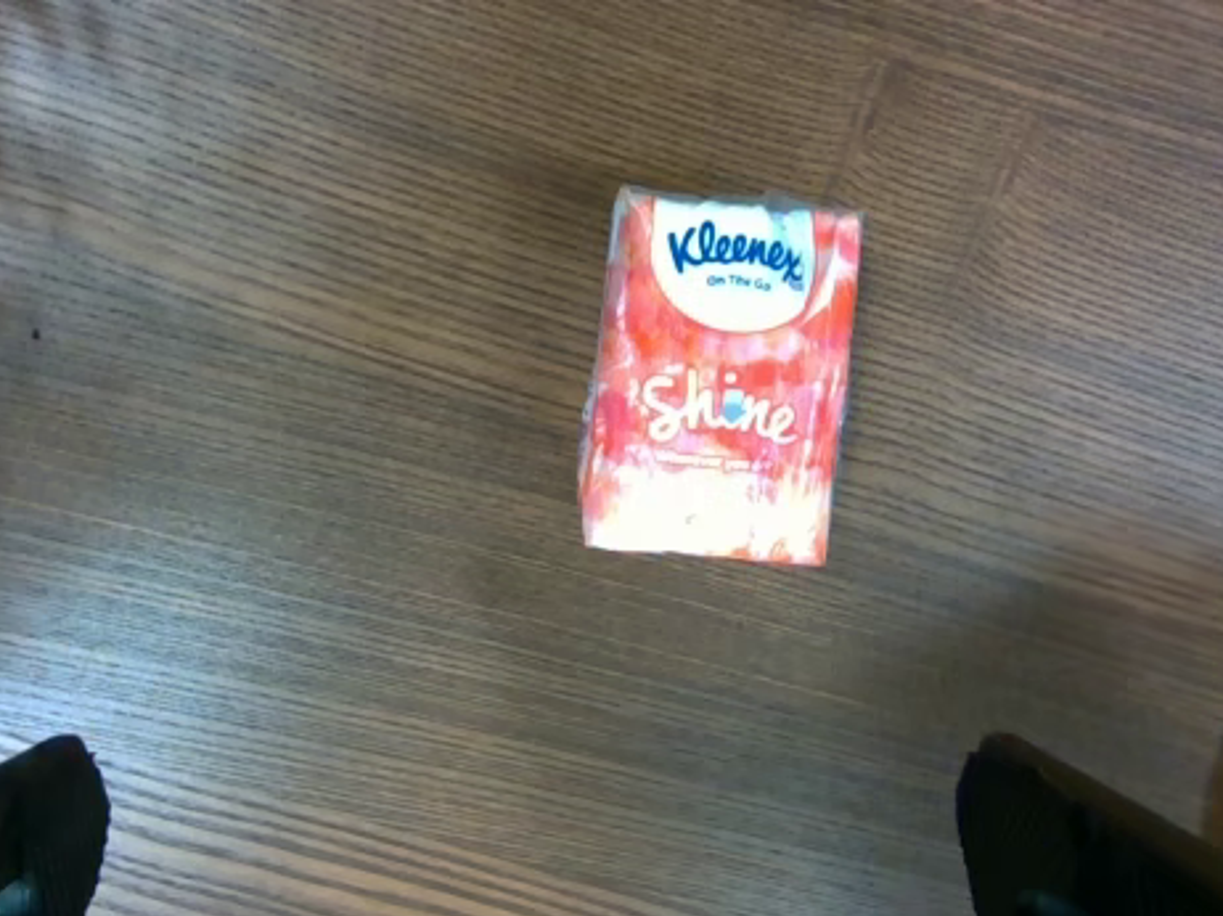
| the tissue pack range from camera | 17cm. |
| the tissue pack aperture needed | 5cm. |
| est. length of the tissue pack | 7cm. |
